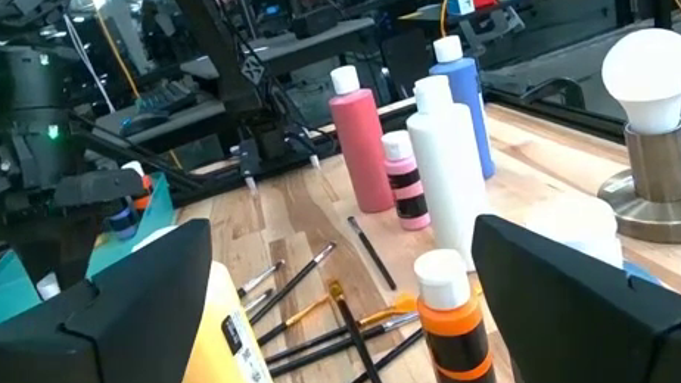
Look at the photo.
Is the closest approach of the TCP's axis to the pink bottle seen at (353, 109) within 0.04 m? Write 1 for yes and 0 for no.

0

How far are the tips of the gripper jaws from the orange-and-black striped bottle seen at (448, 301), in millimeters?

163 mm

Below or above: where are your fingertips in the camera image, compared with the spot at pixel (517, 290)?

above

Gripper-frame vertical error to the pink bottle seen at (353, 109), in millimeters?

down 81 mm

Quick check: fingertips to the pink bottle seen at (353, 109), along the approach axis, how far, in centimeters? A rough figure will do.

40 cm

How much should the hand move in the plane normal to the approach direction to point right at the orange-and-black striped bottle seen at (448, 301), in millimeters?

right 63 mm and down 104 mm

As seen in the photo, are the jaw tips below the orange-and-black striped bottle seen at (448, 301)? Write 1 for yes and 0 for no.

0

